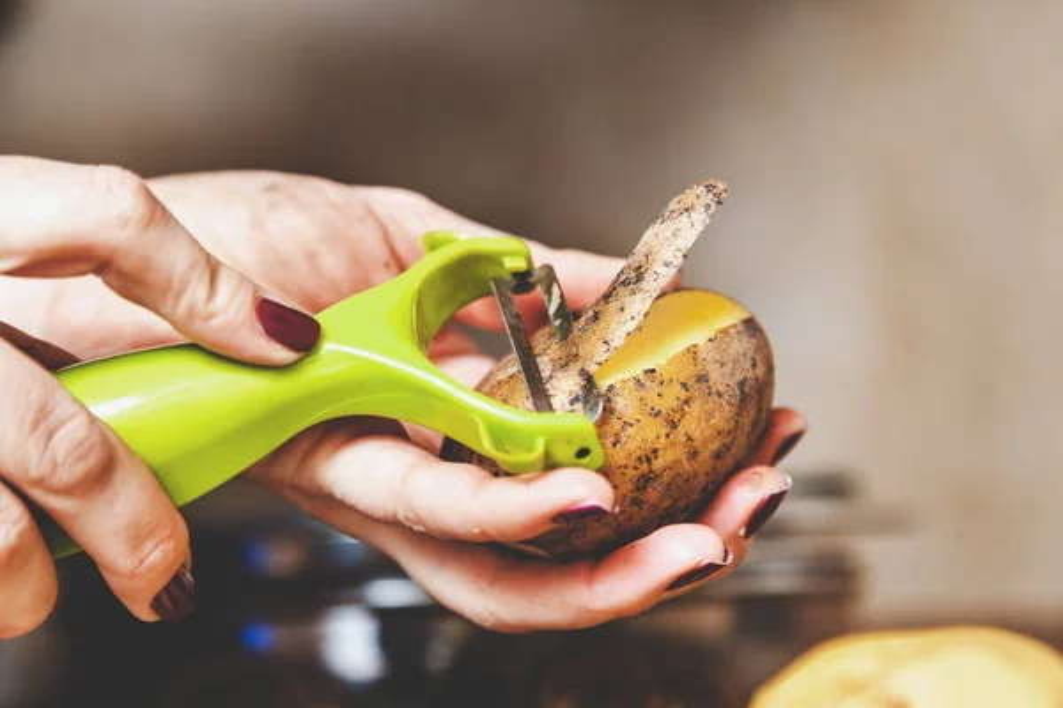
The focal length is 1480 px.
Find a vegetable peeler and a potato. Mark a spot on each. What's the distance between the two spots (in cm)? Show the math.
Vegetable peeler: at (342, 381), depth ≈ 35.5 cm
Potato: at (652, 388), depth ≈ 36.7 cm
Gap in the image plane ≈ 7.5 cm
Depth gap = 36.7 − 35.5 = 1.2 cm
Total distance = √(gap in the image plane² + depth gap²) = √(7.5² + 1.2²) = 7.6 cm
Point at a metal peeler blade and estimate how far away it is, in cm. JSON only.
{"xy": [523, 340], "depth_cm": 36.9}
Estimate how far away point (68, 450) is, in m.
0.325
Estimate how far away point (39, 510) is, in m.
0.340
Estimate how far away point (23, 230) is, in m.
0.328
